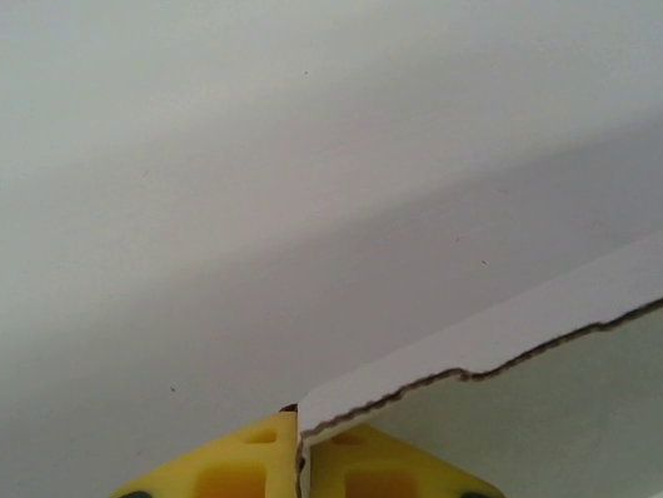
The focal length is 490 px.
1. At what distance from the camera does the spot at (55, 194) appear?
About 8.4 inches.
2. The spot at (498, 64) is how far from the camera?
About 9.1 inches.
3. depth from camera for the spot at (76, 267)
About 7.9 inches.
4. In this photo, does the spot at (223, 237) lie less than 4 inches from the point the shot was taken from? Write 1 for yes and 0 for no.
0
